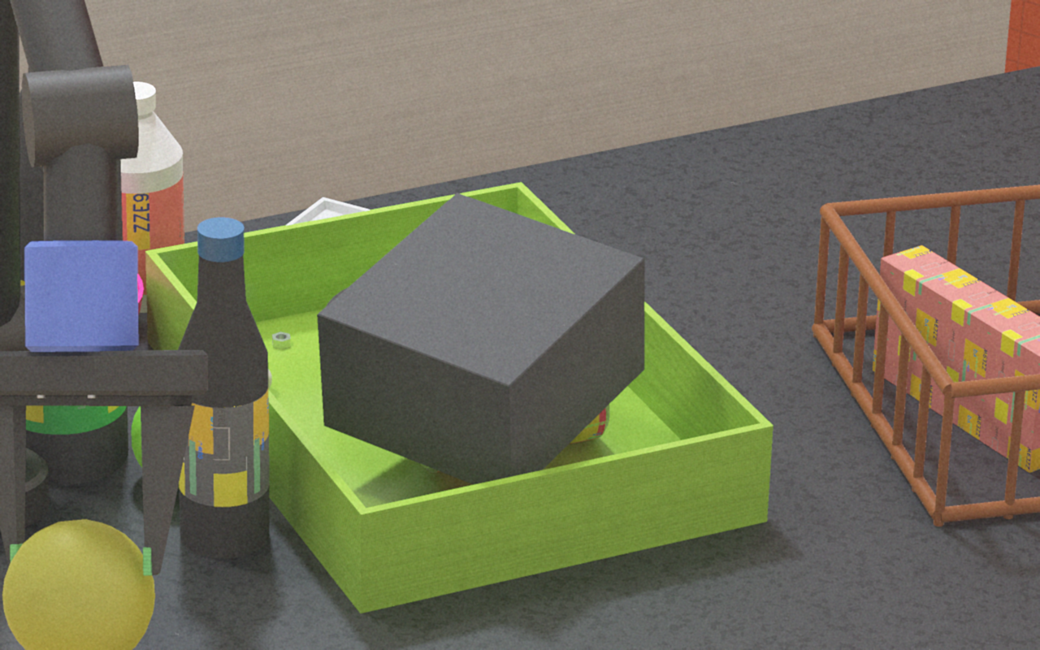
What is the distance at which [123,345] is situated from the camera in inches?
84.16

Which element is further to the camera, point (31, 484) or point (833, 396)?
point (833, 396)

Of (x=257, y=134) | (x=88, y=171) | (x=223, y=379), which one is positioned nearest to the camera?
(x=88, y=171)

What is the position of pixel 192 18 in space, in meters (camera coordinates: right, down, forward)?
(-0.271, -0.254, 3.217)

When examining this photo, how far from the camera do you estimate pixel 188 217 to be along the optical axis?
330.0cm

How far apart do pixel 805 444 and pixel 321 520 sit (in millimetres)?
376

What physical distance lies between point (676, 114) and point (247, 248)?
74.7cm

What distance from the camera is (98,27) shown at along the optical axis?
10.434 ft

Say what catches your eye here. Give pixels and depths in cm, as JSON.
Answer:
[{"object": "box", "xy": [482, 342], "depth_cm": 255.2}]

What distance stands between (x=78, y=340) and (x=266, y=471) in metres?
0.461

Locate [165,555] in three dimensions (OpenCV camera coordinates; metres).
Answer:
(-0.236, 0.153, 2.580)

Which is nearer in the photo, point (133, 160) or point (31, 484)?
point (31, 484)

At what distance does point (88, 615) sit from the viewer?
2.112 m

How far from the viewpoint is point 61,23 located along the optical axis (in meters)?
2.162

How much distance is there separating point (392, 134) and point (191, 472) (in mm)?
850

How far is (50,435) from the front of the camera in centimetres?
263.9

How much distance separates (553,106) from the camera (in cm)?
342.1

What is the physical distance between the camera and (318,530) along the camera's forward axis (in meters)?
2.570
